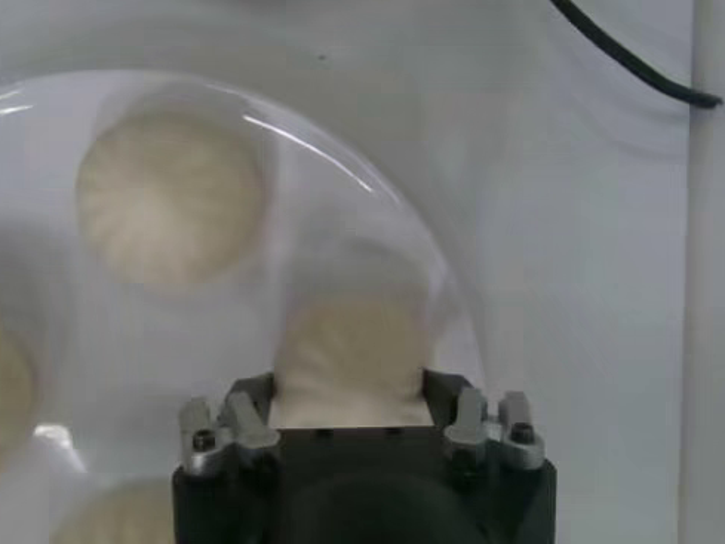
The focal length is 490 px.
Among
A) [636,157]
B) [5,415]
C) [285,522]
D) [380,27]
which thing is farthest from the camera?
[636,157]

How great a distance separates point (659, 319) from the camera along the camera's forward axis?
0.31 m

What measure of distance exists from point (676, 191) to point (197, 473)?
1.078 feet

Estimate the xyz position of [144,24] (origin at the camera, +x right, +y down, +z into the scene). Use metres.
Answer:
(-0.113, -0.128, 0.247)

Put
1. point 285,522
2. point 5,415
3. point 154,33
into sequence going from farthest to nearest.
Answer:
point 154,33 → point 5,415 → point 285,522

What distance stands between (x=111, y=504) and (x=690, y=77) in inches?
16.71

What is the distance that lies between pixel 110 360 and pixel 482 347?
19.3 centimetres

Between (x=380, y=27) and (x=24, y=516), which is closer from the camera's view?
(x=24, y=516)

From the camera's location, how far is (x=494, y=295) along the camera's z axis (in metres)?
0.28

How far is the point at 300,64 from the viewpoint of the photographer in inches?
10.47

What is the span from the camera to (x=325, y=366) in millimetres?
232

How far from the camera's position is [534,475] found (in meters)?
0.14

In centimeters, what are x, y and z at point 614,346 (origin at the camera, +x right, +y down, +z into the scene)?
(15.0, 4.5, 29.9)

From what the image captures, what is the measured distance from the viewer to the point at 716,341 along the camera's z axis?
0.31 m

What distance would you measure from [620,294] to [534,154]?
3.92 inches

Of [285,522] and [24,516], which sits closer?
[285,522]

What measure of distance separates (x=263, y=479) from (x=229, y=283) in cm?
12.0

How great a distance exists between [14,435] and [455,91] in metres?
0.28

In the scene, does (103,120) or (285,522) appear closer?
(285,522)

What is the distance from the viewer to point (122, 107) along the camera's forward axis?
0.22 m

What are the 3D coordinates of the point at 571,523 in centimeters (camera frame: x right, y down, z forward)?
(11.8, 14.3, 27.9)

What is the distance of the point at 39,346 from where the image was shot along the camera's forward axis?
21.2 cm

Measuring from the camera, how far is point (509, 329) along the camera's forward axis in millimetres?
282
